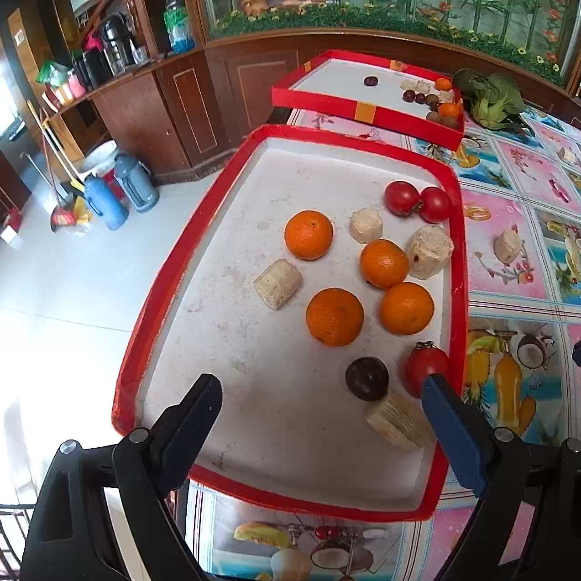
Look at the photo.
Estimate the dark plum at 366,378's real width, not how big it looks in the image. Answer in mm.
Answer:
26 millimetres
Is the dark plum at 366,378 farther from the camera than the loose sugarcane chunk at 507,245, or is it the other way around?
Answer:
the loose sugarcane chunk
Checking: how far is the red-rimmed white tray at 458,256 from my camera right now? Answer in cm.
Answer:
20.0 centimetres
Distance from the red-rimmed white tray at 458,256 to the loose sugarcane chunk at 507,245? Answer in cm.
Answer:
6.1 centimetres
